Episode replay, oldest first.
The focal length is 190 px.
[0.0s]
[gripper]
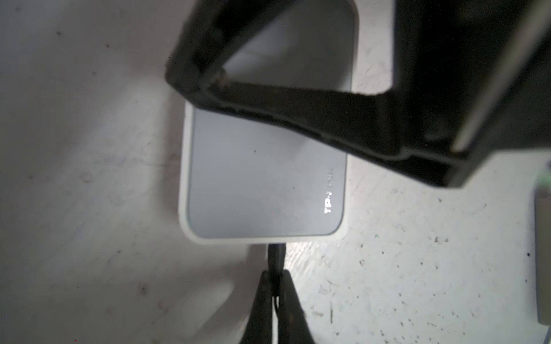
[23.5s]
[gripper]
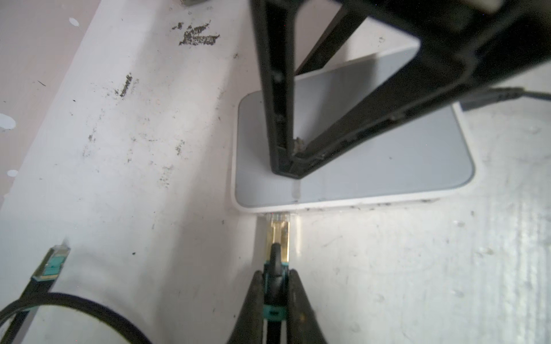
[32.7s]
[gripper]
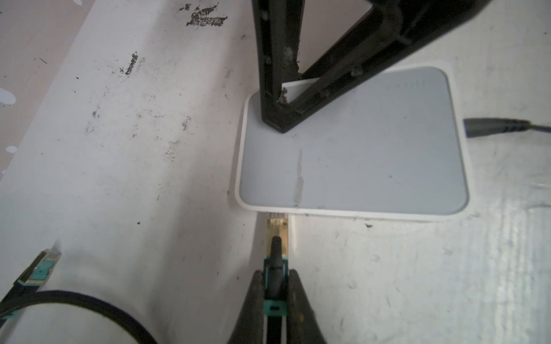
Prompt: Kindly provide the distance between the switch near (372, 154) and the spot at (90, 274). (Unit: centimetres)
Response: 21.3

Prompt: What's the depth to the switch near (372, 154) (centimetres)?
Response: 10.1

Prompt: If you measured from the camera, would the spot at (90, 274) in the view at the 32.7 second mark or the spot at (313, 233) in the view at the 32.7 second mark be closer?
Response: spot at (313, 233) in the view at the 32.7 second mark

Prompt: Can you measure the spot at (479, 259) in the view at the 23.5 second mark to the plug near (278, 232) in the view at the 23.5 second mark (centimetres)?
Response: 8.5

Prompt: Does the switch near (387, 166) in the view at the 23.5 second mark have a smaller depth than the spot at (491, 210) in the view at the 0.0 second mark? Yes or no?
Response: Yes.

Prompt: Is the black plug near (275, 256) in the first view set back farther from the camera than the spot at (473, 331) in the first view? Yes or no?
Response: No.

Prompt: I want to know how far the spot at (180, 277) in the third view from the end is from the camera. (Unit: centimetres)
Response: 8.8

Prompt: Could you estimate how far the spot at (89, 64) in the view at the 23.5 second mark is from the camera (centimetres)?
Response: 24.7

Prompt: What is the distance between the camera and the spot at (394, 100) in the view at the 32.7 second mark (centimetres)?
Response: 10.3

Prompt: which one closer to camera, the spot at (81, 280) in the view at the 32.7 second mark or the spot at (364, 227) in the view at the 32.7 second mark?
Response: spot at (364, 227) in the view at the 32.7 second mark

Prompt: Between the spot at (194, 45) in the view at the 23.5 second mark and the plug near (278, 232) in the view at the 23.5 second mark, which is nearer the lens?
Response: plug near (278, 232) in the view at the 23.5 second mark

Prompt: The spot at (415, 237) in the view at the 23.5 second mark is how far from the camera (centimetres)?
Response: 9.0

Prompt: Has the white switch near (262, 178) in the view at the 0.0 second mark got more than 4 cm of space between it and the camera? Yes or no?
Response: Yes.

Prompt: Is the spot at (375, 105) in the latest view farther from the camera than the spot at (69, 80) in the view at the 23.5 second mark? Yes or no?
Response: No.

